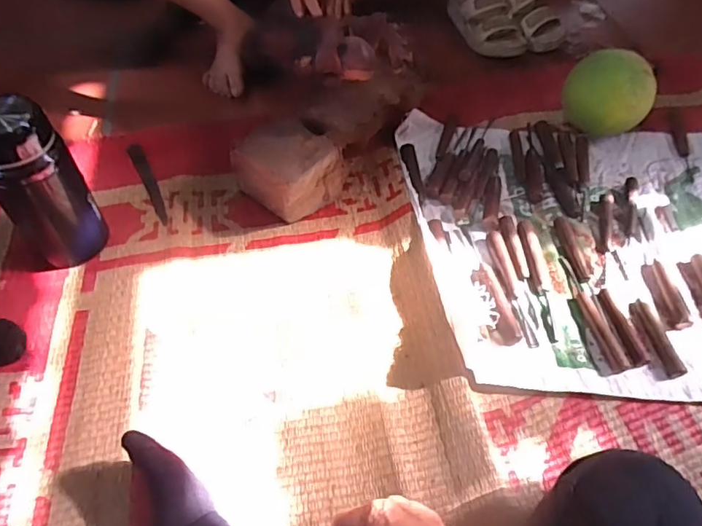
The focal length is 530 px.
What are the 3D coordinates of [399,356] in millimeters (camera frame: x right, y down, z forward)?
(59, 114, 640)

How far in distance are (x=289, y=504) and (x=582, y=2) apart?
3.731 ft

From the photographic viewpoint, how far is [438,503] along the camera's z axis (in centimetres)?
54.2

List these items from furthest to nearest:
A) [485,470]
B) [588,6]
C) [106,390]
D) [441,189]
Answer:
[588,6] > [441,189] > [106,390] > [485,470]

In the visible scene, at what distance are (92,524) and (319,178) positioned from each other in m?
0.480

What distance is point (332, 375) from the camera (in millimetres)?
628

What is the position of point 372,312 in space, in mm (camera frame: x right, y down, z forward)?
(27, 63, 677)

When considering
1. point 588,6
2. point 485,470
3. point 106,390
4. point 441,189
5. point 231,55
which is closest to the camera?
point 485,470

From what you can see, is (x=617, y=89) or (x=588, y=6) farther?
(x=588, y=6)

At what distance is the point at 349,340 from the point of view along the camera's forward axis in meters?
0.657

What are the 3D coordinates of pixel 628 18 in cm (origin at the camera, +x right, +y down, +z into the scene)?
(59.3, -52.3, 113.2)

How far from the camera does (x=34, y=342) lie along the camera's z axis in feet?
2.075

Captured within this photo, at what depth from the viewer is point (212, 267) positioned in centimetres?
72.0

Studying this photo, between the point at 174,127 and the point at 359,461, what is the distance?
0.623m

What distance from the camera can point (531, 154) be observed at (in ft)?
2.745

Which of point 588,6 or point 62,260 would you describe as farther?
point 588,6

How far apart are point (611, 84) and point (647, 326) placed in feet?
1.256

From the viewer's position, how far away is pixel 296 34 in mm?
757

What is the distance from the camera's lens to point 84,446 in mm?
568

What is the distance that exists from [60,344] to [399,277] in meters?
0.429

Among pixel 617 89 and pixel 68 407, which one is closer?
pixel 68 407

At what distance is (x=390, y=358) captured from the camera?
64.0cm

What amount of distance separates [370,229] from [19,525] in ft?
1.726
